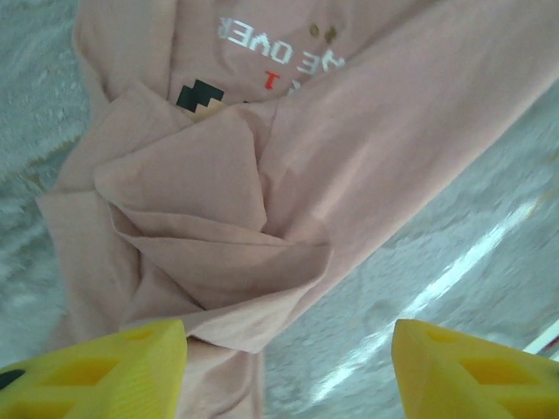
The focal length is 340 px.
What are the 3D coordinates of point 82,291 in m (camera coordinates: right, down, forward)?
(-0.124, 0.050, 0.208)

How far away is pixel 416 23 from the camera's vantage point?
0.661 ft

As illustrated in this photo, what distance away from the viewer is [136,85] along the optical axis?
21.0 cm

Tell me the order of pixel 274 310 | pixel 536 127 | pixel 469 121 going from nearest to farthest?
pixel 274 310
pixel 469 121
pixel 536 127

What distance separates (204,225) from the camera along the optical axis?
18.7cm

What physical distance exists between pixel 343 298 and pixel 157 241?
123 mm

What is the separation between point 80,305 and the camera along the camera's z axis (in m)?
0.209

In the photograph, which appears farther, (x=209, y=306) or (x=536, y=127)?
(x=536, y=127)

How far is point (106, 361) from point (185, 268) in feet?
0.382

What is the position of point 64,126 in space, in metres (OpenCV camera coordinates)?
(-0.153, -0.058, 0.236)

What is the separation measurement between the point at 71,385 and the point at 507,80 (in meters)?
0.235

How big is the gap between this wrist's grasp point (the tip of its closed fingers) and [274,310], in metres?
0.085

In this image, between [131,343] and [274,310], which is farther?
[274,310]

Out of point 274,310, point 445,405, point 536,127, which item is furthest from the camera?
point 536,127

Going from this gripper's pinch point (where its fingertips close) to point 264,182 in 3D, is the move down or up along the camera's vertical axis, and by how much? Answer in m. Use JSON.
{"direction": "up", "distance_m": 0.052}

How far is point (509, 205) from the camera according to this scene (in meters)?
0.222

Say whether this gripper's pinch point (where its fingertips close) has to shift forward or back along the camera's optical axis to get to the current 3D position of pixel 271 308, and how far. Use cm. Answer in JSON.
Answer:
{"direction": "forward", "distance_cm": 8.0}

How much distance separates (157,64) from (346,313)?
8.18 inches

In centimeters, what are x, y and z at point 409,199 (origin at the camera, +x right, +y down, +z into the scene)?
(7.8, -0.7, 21.2)

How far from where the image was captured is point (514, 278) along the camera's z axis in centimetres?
22.2

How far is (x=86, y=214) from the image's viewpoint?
8.13 inches

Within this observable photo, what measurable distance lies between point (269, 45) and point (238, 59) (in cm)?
2.2

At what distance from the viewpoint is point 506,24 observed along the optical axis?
19.2 centimetres

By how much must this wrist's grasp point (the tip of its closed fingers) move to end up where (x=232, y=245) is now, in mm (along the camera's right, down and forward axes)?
(-29, -15, 96)

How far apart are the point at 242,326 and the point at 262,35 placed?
177 mm

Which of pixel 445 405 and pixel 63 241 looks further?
pixel 63 241

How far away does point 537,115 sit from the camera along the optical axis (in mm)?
221
